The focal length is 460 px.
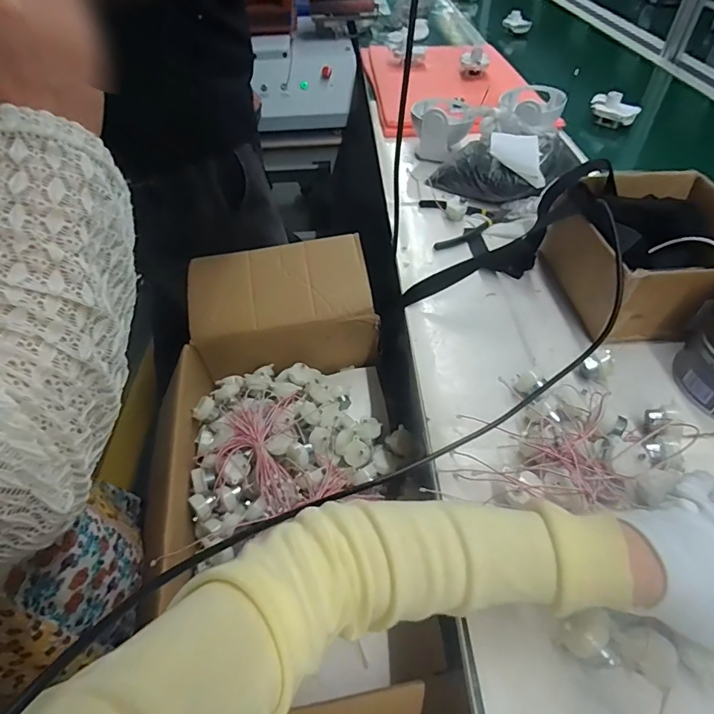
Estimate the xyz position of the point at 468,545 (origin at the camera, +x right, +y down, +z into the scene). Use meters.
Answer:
(0.068, 0.115, 0.279)

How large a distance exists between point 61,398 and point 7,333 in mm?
40

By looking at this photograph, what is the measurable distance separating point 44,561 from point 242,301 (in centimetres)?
38.4

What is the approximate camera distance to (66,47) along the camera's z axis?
0.247 metres

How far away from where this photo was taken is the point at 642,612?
0.275 metres

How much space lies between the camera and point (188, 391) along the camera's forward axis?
0.613 m

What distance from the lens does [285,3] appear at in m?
1.305

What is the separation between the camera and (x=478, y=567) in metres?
0.276

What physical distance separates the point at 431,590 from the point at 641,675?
0.168m

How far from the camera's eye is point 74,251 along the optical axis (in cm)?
25.7

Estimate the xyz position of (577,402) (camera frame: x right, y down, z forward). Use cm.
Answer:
(21.2, 4.4, 44.0)

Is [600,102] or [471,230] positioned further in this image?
[600,102]

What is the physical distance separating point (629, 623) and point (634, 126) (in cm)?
143.0

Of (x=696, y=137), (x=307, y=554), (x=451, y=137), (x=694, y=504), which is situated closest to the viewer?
(x=307, y=554)

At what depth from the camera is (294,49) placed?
1.377 meters

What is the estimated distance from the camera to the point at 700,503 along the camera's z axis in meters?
0.326

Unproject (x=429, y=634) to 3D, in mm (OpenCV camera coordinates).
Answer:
(72, 275, 454)

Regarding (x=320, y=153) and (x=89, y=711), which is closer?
(x=89, y=711)

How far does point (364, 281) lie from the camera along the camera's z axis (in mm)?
664

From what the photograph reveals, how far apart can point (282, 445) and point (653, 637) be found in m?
0.394

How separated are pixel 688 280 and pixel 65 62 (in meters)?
0.536

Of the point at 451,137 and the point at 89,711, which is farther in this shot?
the point at 451,137

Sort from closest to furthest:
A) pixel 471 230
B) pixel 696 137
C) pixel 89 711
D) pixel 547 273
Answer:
pixel 89 711
pixel 547 273
pixel 471 230
pixel 696 137
